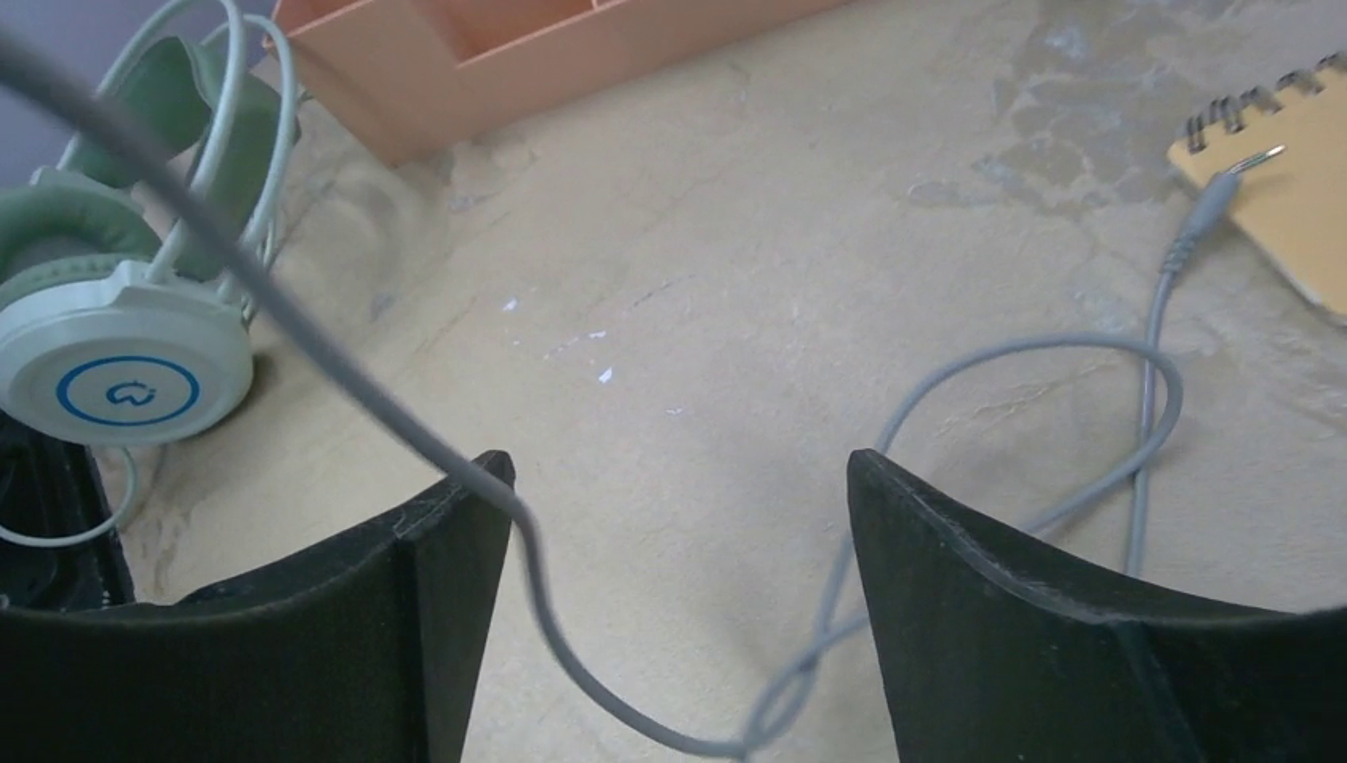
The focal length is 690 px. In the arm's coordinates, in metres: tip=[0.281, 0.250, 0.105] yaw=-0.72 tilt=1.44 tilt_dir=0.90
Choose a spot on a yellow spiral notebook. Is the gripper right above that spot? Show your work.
Yellow spiral notebook: pixel (1289, 210)
Spot straight below the gripper: (784, 577)
Gap right in the picture ≈ 0.172 m
Gap up in the picture ≈ 0.094 m
Picture right, in the arm's axes = (cos(yaw), sin(yaw)) = (cos(-0.72), sin(-0.72)) = (0.752, -0.659)
Picture up, in the arm's axes = (-sin(yaw), cos(yaw)) = (0.659, 0.752)
Move = gap right × picture right + gap up × picture up = 0.172 × (0.752, -0.659) + 0.094 × (0.659, 0.752) = (0.191, -0.043) m
Target = tip + move = (0.281, 0.250) + (0.191, -0.043) = (0.472, 0.207) m
Distance to move = √(0.191² + (-0.043)²) = 0.196 m
Lined up (within 0.02 m)? 0.196 ≥ 0.02, so no
